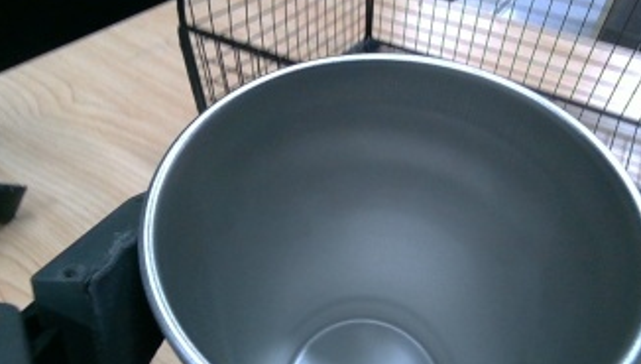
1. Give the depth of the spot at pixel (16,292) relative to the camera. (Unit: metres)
Roughly 0.235 metres.
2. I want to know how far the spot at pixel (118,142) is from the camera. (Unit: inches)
About 12.5 inches from the camera.
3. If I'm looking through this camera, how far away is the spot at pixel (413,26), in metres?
That's 0.437 metres.
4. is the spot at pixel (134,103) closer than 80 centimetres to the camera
yes
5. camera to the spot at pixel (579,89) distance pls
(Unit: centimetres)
Somewhere near 35.0 centimetres.
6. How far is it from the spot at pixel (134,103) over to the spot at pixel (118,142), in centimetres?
4.8 centimetres
